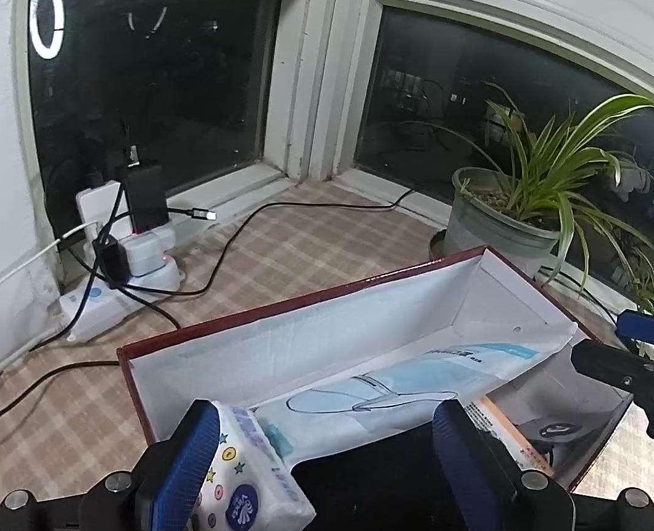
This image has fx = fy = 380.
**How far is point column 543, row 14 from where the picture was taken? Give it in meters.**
0.331 meters

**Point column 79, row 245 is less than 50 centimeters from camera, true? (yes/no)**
yes

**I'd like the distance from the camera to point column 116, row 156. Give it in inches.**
14.0 inches

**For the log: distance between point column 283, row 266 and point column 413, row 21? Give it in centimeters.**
41.1 centimeters

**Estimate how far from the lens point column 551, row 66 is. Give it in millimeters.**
400 millimeters

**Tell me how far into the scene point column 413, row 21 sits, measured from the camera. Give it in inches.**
18.6 inches

